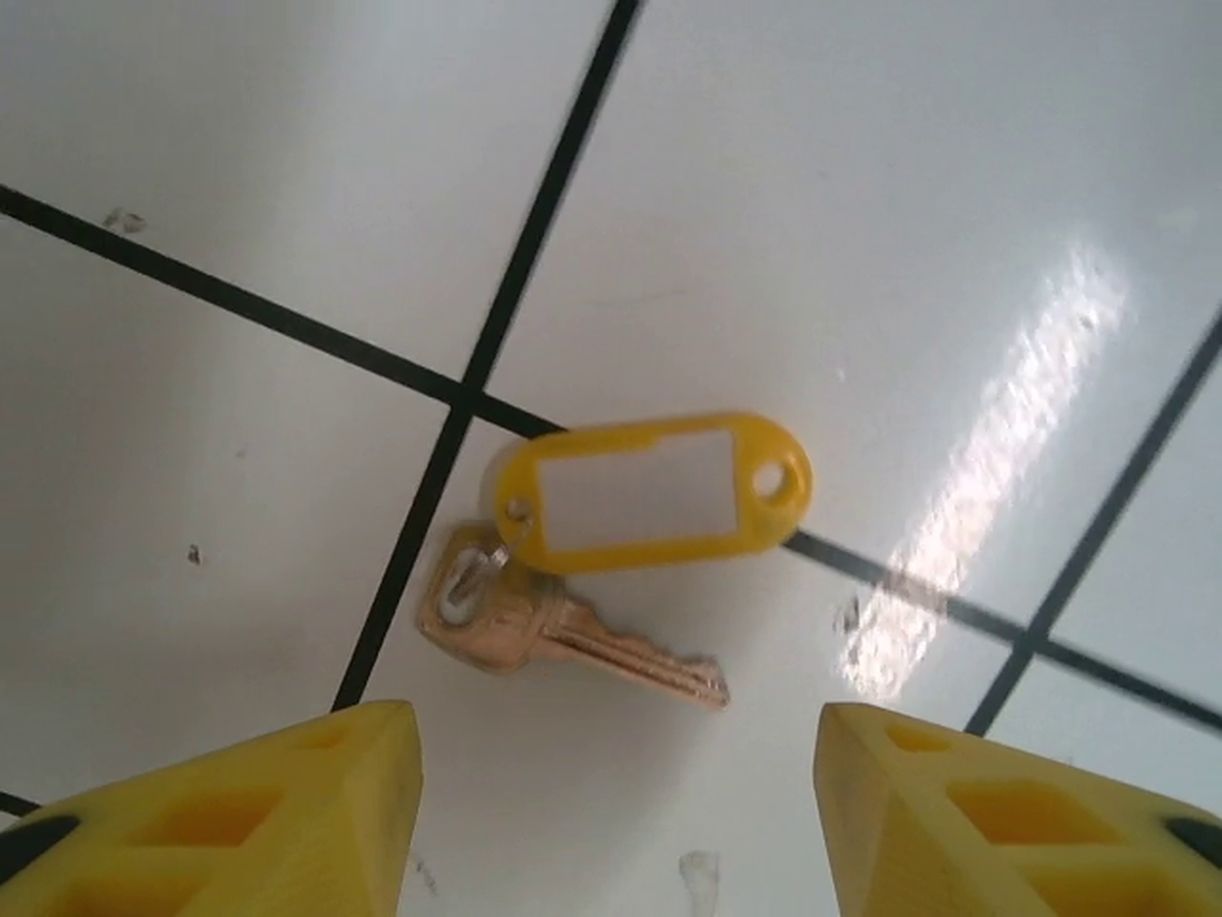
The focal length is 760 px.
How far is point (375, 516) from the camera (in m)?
0.120
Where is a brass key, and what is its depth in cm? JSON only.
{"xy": [524, 619], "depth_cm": 12.3}
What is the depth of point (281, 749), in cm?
7.7
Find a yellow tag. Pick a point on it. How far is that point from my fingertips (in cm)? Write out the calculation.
Where the fingertips would meet: pixel (618, 737), depth ~ 9.4 cm
Yellow tag: pixel (715, 486), depth ~ 11.8 cm
Ahead = object depth - fingertip depth = 11.8 - 9.4 = 2.4 cm
Right of the fingertips ~ 1.5 cm
Down from the fingertips ~ -3.1 cm
Total distance = sqrt(ahead**2 + right**2 + down**2) = sqrt(2.4**2 + 1.5**2 + (-3.1)**2) = 4.2 cm
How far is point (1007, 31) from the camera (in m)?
0.104
